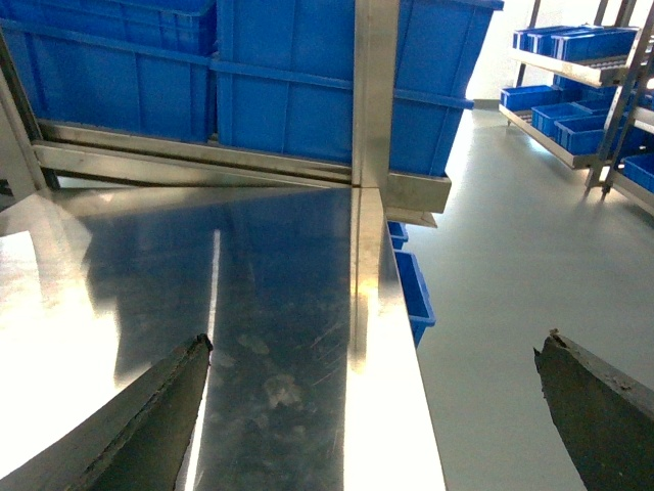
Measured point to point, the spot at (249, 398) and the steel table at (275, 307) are 12.6 cm apart.
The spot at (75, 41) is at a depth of 75.1 cm.
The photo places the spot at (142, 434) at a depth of 7.6 cm.
